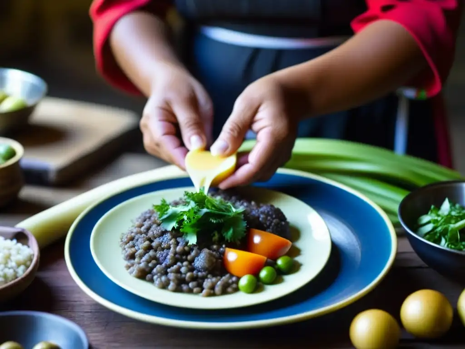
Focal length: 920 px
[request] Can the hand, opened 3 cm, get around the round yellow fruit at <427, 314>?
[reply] No.
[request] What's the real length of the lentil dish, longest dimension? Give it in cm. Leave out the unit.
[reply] 16.1
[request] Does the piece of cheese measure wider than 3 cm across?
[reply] Yes.
